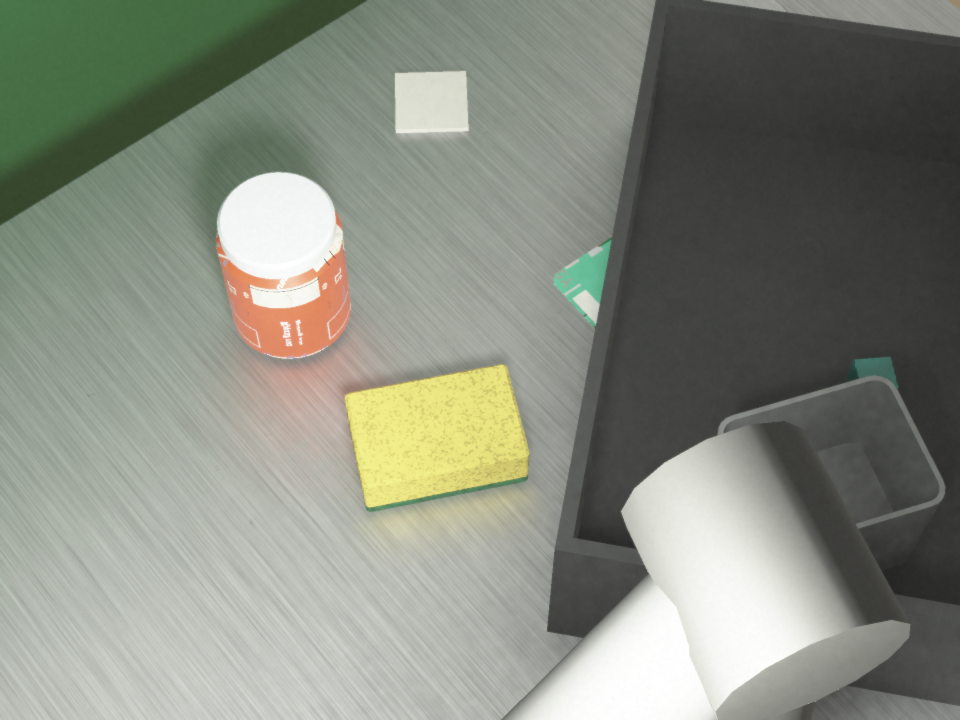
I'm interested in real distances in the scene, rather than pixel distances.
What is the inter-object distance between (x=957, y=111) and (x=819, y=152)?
0.099 metres

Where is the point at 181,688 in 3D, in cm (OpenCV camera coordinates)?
(-17.4, 19.2, 99.2)

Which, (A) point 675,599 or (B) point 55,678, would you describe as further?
(B) point 55,678

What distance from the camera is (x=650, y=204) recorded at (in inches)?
45.75

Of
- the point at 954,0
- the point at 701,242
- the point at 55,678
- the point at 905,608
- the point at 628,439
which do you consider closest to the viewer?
the point at 905,608

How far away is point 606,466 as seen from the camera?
106.1 cm

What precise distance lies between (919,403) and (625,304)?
0.653 feet

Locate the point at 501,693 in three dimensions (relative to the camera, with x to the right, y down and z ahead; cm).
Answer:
(1.3, 19.5, 99.0)

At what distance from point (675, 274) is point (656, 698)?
644mm

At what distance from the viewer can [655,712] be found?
51.6 centimetres

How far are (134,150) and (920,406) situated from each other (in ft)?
1.845

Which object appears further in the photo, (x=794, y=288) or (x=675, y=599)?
(x=794, y=288)

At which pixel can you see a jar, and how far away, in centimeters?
[284,264], 101.1 centimeters

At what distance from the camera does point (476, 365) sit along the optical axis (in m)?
1.101

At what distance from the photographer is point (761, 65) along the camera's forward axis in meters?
1.131

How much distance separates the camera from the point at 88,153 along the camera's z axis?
1354 mm

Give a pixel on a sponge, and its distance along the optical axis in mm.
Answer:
[437,437], 1033 mm

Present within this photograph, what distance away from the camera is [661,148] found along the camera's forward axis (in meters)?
1.186

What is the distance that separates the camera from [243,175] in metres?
1.178
